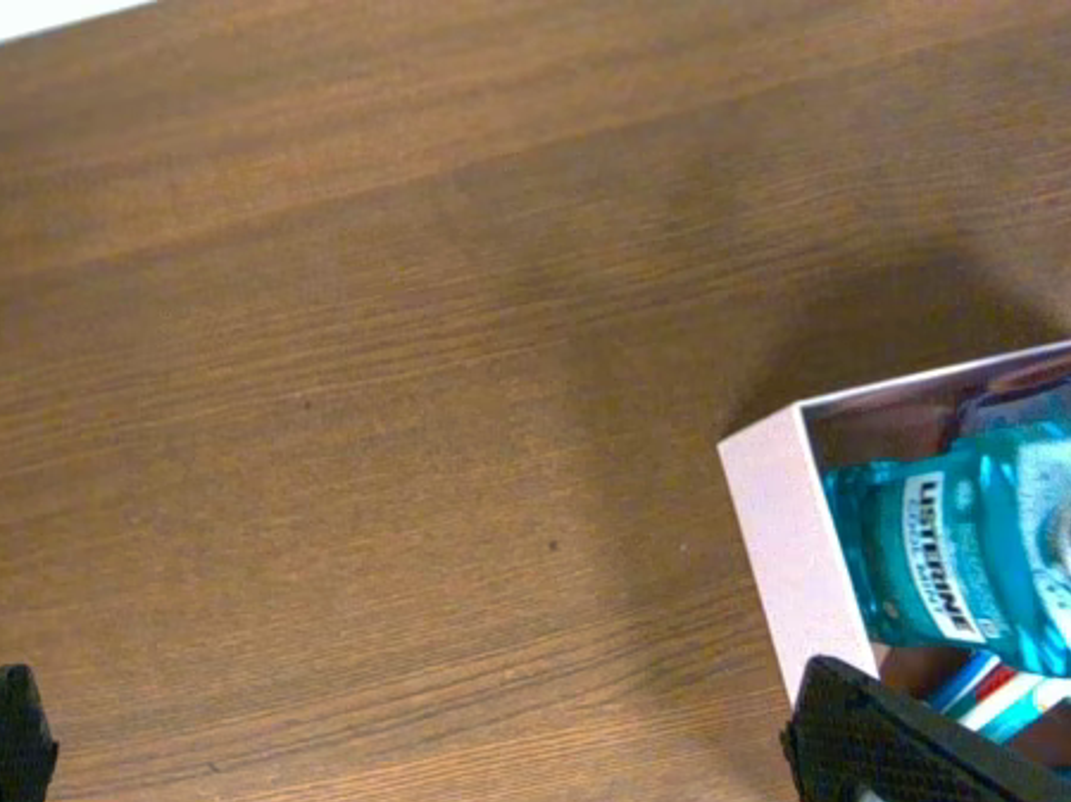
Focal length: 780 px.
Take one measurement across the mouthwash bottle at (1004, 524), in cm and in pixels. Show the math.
Real span ≈ 7.4 cm
Edge pixels: (1004, 429), (1004, 660)
Span in the image = 660 - 429 = 231 px
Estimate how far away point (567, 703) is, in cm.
35.0
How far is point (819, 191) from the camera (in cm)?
38.4
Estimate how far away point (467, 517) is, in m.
0.37
